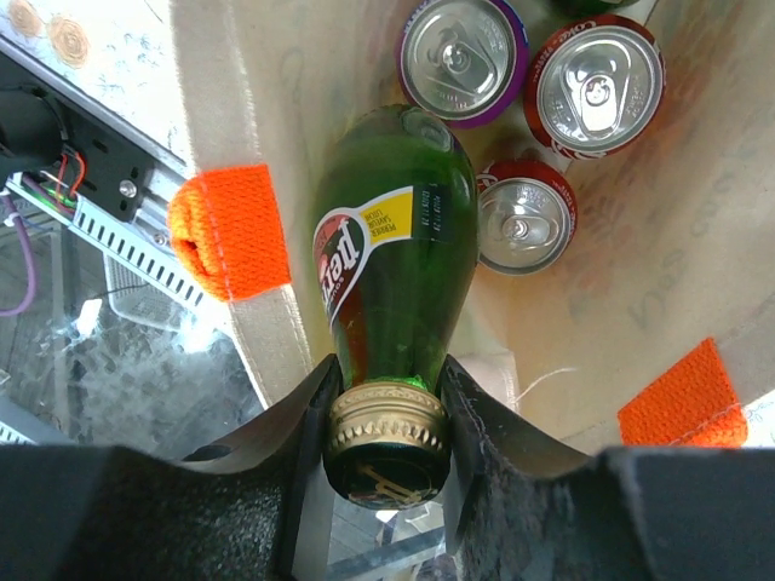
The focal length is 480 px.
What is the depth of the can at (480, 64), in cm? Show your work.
Physical span ≈ 6.3 cm
Opposite edges: (397, 64), (528, 64)
Apparent span = 528 - 397 = 131 px
Depth = focal length × physical span / apparent span = 480 × 6.3 / 131 = 23.1 cm
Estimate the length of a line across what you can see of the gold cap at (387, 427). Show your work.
Physical span ≈ 2.8 cm
Opposite edges: (387, 381), (387, 507)
Apparent span = 507 - 381 = 126 px
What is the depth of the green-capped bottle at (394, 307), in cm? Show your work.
Physical span ≈ 3.9 cm
Opposite edges: (326, 307), (460, 307)
Apparent span = 460 - 326 = 134 px
Depth = focal length × physical span / apparent span = 480 × 3.9 / 134 = 14.0 cm
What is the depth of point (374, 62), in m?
0.228
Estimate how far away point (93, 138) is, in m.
0.401
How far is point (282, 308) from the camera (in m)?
0.162
